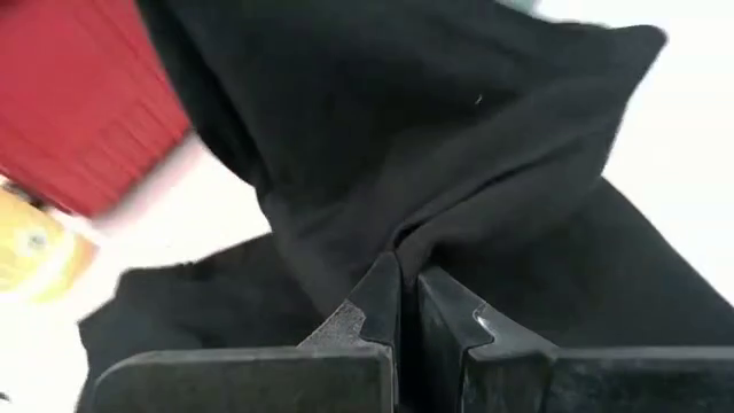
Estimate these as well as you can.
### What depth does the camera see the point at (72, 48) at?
Close to 328 millimetres.

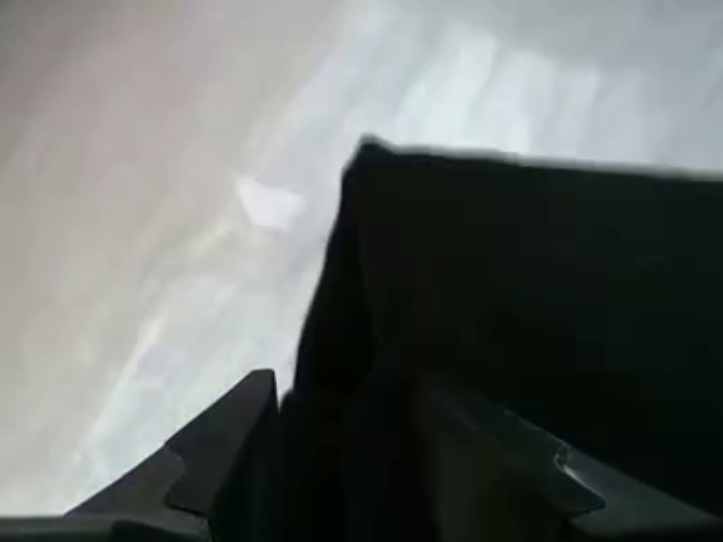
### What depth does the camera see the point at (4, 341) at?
Close to 179 millimetres.

